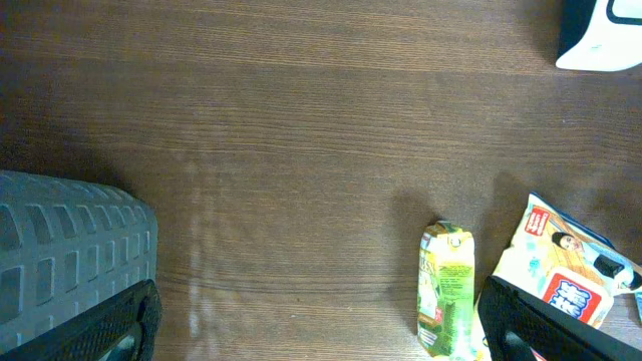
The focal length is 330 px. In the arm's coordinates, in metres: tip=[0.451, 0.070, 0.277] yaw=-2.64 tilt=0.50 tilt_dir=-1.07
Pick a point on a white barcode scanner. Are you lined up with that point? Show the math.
White barcode scanner: at (600, 36)
Where the gripper would land: (321, 220)
Offset right in the picture ≈ 0.289 m
Offset up in the picture ≈ 0.198 m
Picture right, in the arm's axes = (cos(yaw), sin(yaw)) = (cos(-2.64), sin(-2.64)) = (-0.877, -0.481)
Picture up, in the arm's axes = (-sin(yaw), cos(yaw)) = (0.481, -0.877)
Move = offset right * picture right + offset up * picture up = 0.289 * (-0.877, -0.481) + 0.198 * (0.481, -0.877) = (-0.158, -0.313) m
Target = tip + move = (0.451, 0.070) + (-0.158, -0.313) = (0.293, -0.243) m
Distance to move = sqrt((-0.158)^2 + (-0.313)^2) = 0.351 m
Lined up (within 0.02 m)? 0.351 >= 0.02, so no
